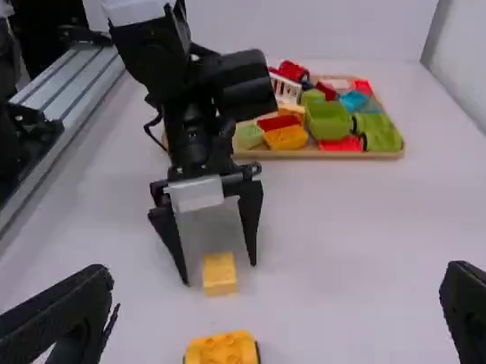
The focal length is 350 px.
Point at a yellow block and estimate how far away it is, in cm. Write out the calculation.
Location: (218, 272)
Endpoints: (219, 254), (219, 295)
Size in the image = 295 − 254 = 41 px
Actual size ≈ 3.9 cm
Distance from the camera = focal length × actual size / size in the image = 350 × 3.9 / 41 = 33.3 cm
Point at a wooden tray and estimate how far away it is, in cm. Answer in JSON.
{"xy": [262, 152], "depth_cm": 51.1}
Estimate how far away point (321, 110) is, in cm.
56.4
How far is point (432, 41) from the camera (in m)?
0.842
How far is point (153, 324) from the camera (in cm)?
31.7
